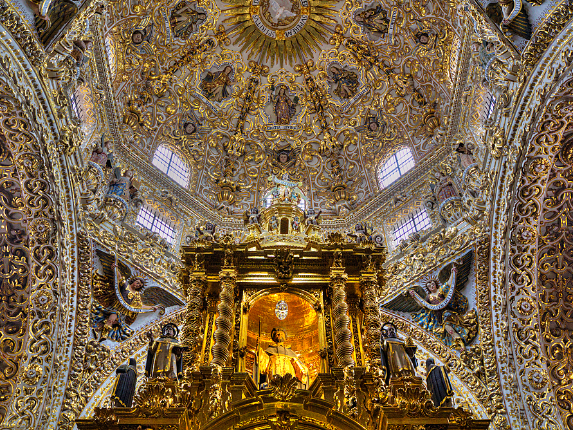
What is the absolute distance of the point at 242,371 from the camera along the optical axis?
10.8 m

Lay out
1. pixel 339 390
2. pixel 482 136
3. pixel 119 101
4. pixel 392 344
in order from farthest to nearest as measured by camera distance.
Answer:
pixel 119 101 > pixel 482 136 > pixel 392 344 > pixel 339 390

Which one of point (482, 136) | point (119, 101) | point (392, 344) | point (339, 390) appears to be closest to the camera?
point (339, 390)

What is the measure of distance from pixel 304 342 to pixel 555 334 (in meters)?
7.16

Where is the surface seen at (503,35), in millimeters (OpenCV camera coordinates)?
(6316, -5204, 14508)

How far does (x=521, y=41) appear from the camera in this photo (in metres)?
14.1

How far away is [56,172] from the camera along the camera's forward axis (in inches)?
557

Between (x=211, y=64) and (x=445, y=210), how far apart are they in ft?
42.8

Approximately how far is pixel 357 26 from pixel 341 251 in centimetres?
1399

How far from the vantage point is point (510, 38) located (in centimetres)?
1437

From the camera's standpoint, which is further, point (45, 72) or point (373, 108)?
point (373, 108)

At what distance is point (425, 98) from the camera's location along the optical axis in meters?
21.7

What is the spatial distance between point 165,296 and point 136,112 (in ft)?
28.6

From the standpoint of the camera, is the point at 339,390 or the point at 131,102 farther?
the point at 131,102

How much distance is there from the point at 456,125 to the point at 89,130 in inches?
541

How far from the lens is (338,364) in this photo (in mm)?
10683

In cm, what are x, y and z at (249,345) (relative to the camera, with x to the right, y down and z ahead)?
(-87, 310, 1175)

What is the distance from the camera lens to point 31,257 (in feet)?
45.3

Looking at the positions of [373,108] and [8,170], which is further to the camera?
[373,108]

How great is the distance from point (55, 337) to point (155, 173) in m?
8.51

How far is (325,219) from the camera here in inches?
870

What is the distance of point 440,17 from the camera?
779 inches

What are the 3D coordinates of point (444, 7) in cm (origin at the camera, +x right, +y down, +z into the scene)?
(614, -804, 1934)
